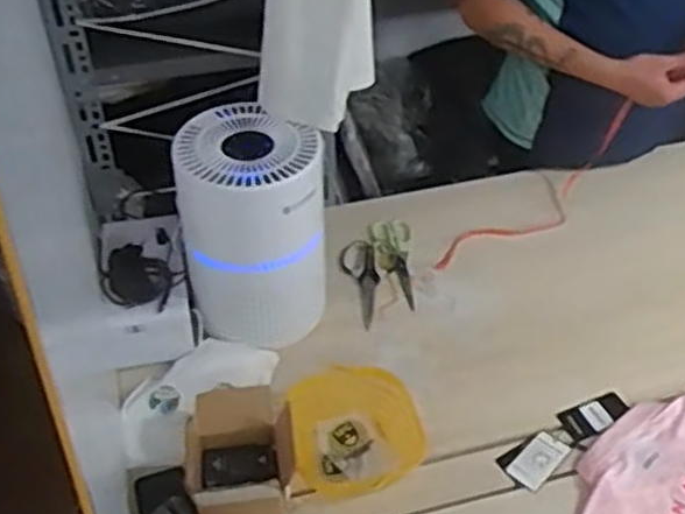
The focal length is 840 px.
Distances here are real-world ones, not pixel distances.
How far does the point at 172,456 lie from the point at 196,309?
0.213m

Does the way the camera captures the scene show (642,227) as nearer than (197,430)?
No

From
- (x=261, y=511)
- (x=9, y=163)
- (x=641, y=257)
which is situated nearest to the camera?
(x=261, y=511)

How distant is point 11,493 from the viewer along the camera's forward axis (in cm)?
179.5

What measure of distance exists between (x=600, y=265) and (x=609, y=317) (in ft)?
0.401

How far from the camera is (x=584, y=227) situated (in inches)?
57.02

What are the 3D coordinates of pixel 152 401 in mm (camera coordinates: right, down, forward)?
(-259, 196, 1145)

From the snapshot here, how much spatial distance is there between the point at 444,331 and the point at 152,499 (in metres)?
0.495

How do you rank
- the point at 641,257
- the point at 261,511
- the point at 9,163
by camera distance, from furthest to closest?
the point at 641,257 > the point at 9,163 > the point at 261,511

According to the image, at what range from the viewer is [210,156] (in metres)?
1.092

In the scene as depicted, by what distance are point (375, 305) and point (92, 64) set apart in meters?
0.544

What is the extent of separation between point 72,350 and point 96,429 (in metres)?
0.111

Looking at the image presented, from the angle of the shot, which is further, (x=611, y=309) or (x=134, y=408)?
(x=611, y=309)

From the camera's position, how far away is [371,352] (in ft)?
4.005

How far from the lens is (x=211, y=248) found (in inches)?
43.67

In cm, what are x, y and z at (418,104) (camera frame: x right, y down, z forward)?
(23.5, -46.9, 257.9)

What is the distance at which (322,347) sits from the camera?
122.2 cm

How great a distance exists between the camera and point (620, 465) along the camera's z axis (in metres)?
1.090

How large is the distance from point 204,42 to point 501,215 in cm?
59.5

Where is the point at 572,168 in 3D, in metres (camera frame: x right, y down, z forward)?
(0.421, -0.162, 1.537)

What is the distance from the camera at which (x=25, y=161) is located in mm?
1216

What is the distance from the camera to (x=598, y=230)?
144.2cm
